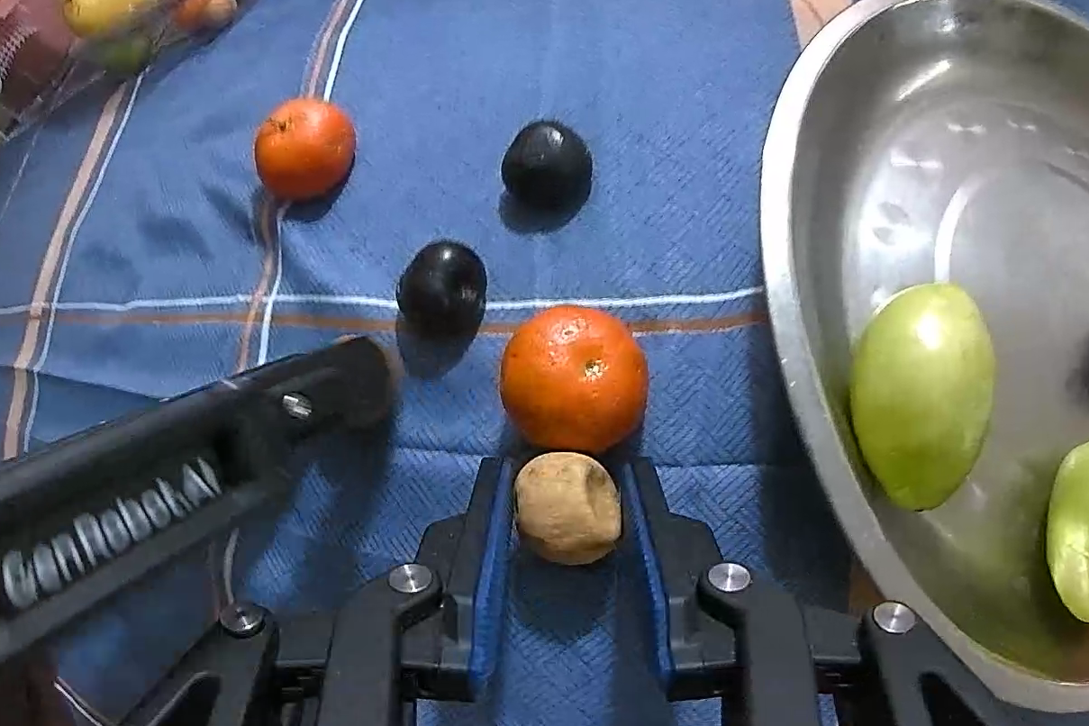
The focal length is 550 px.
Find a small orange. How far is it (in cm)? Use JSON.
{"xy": [575, 369], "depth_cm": 12.6}
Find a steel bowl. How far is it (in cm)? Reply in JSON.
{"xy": [966, 134], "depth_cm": 14.7}
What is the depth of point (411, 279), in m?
0.154
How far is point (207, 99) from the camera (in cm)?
23.8
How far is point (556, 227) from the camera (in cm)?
16.8
